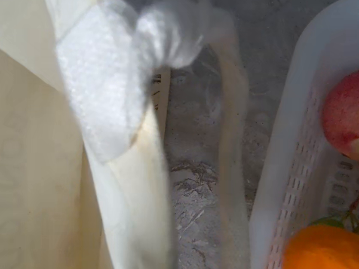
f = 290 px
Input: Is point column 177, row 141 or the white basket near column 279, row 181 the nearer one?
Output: The white basket near column 279, row 181
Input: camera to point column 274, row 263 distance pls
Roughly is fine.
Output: Around 18 centimetres
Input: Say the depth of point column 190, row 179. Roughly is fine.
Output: Around 29 centimetres
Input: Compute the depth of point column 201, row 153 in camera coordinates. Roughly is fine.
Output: Around 29 centimetres
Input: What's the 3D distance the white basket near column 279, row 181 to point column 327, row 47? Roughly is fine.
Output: Around 8 centimetres
